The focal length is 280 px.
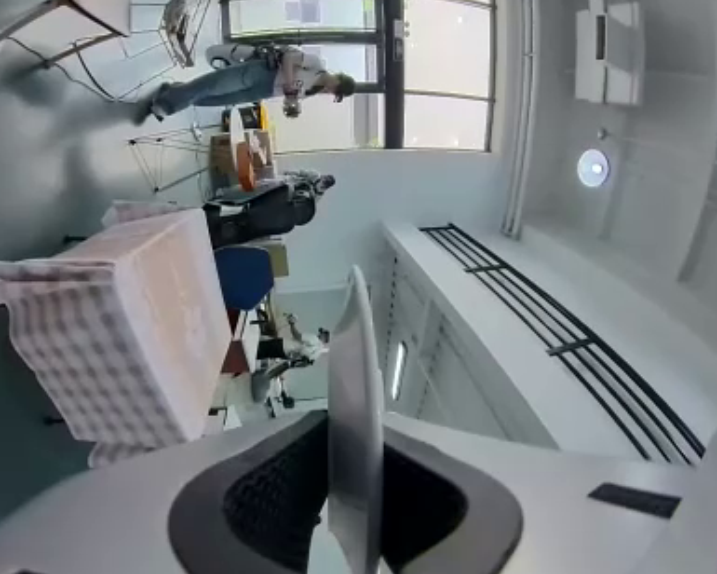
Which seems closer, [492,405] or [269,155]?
[492,405]

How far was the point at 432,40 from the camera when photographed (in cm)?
330.9

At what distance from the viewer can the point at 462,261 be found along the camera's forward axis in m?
3.60

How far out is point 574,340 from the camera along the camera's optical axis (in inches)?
89.52

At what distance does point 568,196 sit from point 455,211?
2065 mm

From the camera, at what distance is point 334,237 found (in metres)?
4.37

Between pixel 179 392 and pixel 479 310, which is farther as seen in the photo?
pixel 479 310

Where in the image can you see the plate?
[352,379]

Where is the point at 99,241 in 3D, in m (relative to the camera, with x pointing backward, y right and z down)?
(-0.585, -0.712, -0.120)

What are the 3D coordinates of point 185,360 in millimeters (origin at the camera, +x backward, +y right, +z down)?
(-707, -492, 218)

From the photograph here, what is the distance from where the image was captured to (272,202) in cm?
180.8

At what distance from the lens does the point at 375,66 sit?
11.299 feet

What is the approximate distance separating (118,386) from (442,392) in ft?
11.12

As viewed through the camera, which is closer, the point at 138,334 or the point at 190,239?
the point at 138,334

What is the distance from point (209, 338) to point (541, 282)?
12.040ft

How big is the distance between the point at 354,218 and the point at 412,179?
1.09 m

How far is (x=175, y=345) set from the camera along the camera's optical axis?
0.66m

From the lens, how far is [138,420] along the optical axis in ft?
1.90
